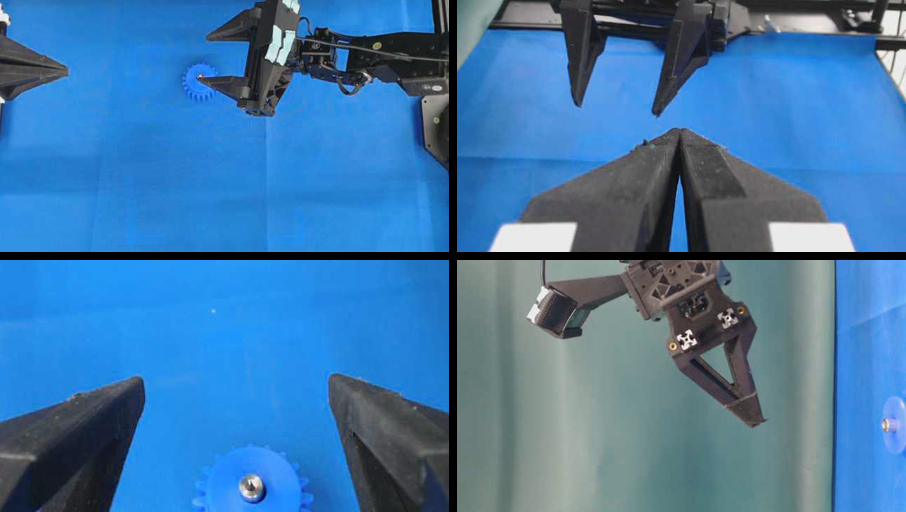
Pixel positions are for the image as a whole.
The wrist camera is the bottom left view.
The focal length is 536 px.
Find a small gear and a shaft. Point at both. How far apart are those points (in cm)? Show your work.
Small gear: pixel (251, 507), depth ≈ 26.7 cm
Shaft: pixel (251, 487), depth ≈ 27.0 cm
Gap in the image plane ≈ 0.9 cm
Depth gap = 27.0 − 26.7 = 0.3 cm
Total distance = √(gap in the image plane² + depth gap²) = √(0.9² + 0.3²) = 0.9 cm
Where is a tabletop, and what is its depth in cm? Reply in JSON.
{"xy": [227, 267], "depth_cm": 41.4}
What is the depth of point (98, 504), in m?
0.129
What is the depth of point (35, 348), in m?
0.372
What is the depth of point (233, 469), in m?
0.280
